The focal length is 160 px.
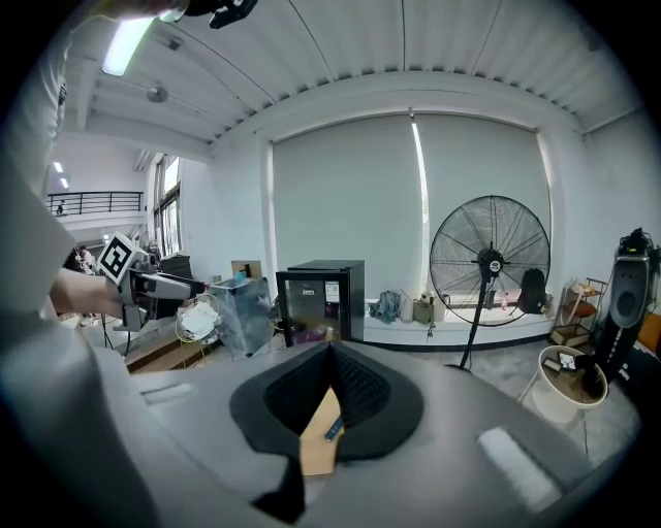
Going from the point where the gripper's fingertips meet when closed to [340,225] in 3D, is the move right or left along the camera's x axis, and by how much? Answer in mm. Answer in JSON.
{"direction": "right", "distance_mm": 115}

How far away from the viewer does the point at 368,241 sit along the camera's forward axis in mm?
1580

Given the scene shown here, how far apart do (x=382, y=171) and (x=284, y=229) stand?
1.274 meters

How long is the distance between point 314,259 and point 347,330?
1.145 m

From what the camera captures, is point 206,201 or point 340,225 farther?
point 206,201

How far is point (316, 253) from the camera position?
1.782 meters

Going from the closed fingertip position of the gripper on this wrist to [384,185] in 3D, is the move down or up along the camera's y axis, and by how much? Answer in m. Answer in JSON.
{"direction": "up", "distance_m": 0.852}

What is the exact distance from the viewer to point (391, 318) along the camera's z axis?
4.598 ft

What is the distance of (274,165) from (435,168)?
1837 mm

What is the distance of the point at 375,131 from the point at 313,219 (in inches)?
46.11

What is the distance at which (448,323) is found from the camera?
1239mm

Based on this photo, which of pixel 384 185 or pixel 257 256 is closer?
pixel 384 185

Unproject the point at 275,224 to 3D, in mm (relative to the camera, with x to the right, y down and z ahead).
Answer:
(-688, -517, 1869)

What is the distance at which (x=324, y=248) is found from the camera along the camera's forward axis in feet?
5.708

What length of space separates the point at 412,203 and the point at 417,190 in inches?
5.69

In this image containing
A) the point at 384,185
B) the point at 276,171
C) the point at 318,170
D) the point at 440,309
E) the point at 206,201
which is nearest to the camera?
the point at 440,309

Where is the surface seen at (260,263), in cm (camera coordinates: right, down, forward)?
(-85.5, -2.4, 183.6)

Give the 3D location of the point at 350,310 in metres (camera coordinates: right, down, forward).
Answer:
(0.102, 0.229, 0.762)

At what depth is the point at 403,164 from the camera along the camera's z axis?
4.284 feet

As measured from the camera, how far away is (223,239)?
1.991m

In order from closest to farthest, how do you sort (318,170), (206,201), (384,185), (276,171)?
(384,185)
(318,170)
(276,171)
(206,201)

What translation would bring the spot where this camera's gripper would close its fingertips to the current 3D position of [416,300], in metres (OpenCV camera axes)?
(0.848, 0.290, 1.284)

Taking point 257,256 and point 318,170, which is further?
point 257,256

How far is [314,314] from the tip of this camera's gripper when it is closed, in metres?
0.730

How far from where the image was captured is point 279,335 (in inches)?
74.58

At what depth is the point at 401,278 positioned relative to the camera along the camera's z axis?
1.548m

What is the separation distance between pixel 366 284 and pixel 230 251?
1857 mm
